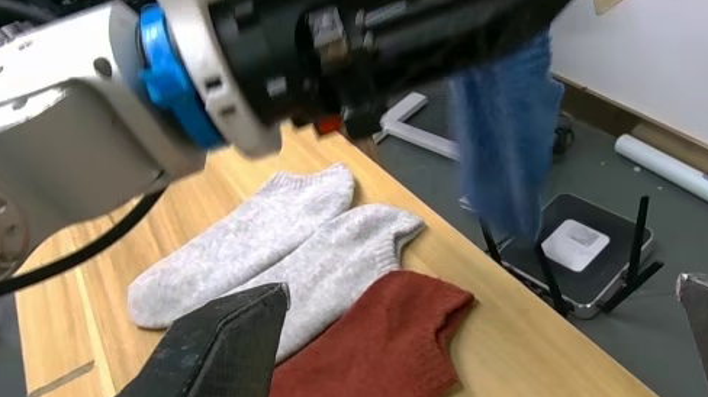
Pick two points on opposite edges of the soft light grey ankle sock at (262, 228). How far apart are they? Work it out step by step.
Actual size ≈ 18.8 cm
Edge pixels: (135, 322), (346, 167)
Apparent size = √((346 − 135)² + (322 − 167)²) = 262 px
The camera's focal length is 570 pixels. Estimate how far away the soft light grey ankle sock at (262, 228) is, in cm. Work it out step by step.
Depth = focal length × actual size / apparent size = 570 × 18.8 / 262 = 40.9 cm
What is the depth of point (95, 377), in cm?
36.9
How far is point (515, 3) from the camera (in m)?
0.164
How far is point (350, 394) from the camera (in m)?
0.319
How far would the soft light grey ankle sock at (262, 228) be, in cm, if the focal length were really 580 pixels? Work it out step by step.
Depth = focal length × actual size / apparent size = 580 × 18.8 / 262 = 41.6 cm
